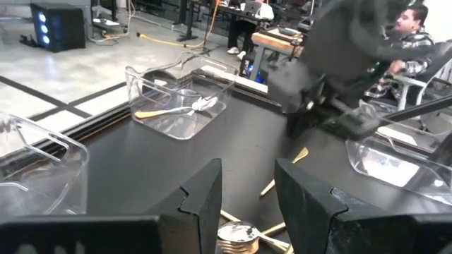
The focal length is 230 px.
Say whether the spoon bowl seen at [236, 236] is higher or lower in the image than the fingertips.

lower

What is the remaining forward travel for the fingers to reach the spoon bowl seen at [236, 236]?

about 13.4 centimetres

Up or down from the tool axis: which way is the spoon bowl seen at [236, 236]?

down

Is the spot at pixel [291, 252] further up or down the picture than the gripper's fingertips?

down

